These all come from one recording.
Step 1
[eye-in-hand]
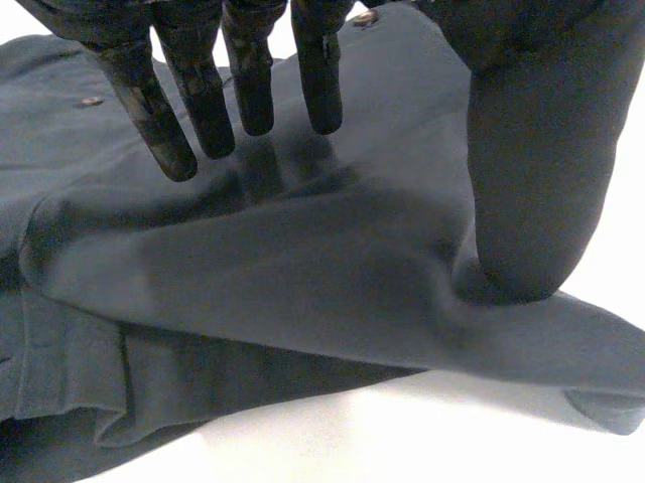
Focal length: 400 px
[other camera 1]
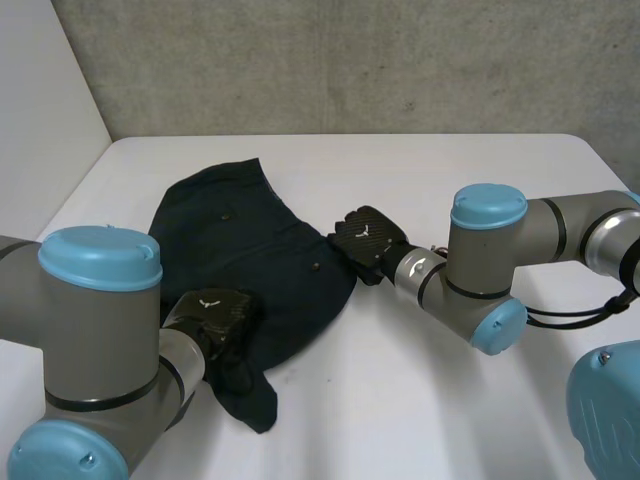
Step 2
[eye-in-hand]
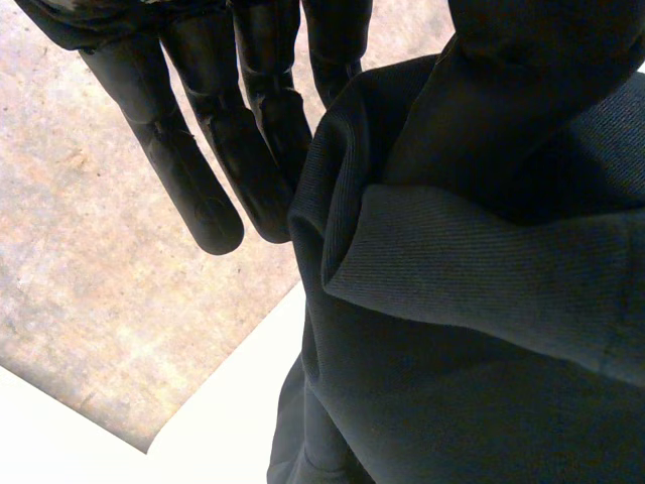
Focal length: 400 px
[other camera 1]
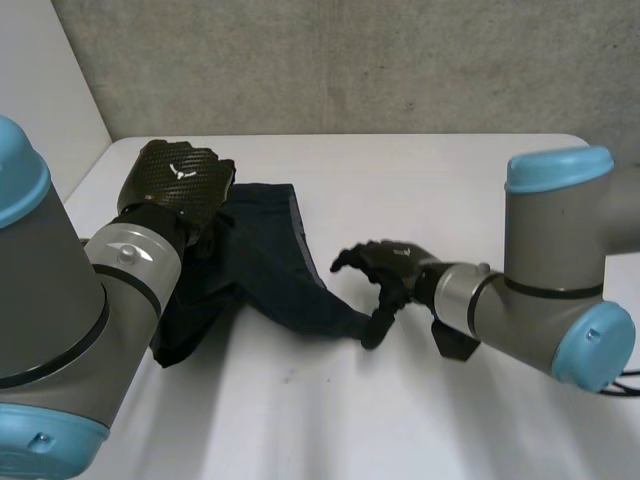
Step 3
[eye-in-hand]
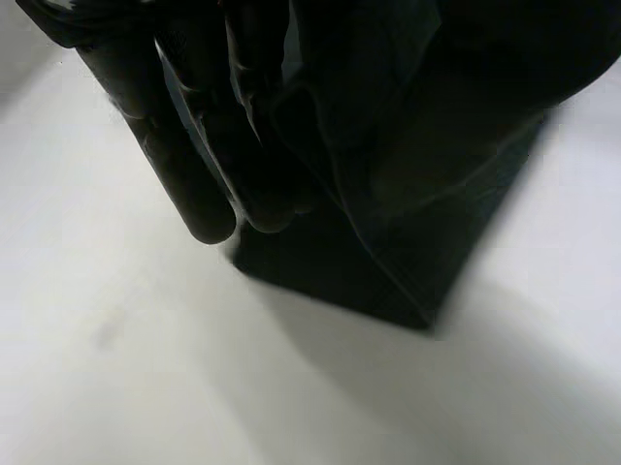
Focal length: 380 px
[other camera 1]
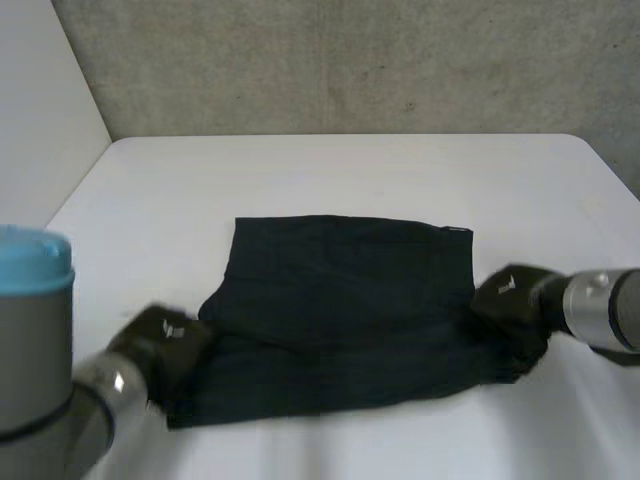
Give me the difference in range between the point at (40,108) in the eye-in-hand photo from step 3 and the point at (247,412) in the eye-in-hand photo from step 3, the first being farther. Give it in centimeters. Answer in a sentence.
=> Measured from the camera, the point at (40,108) in the eye-in-hand photo from step 3 sits behind the point at (247,412) in the eye-in-hand photo from step 3 by 24.8 cm.
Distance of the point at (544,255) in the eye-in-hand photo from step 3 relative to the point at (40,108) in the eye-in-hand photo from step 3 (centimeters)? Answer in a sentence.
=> The real-world distance between the point at (40,108) in the eye-in-hand photo from step 3 and the point at (544,255) in the eye-in-hand photo from step 3 is approximately 67.6 cm.
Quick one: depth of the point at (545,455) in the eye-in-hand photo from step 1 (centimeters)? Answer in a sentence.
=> The range from the camera to the point at (545,455) in the eye-in-hand photo from step 1 is 24.7 cm.
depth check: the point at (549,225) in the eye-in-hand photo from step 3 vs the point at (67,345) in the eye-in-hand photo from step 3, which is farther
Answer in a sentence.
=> Checking the point at (549,225) in the eye-in-hand photo from step 3 against the point at (67,345) in the eye-in-hand photo from step 3, the farther from the camera turns out to be the point at (67,345) in the eye-in-hand photo from step 3.
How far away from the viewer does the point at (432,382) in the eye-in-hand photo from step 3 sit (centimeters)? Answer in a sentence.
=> The distance from the camera to the point at (432,382) in the eye-in-hand photo from step 3 comes out to 29.2 cm.
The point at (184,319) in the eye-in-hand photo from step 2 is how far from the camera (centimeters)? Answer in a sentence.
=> The camera sees the point at (184,319) in the eye-in-hand photo from step 2 at a depth of 70.7 cm.
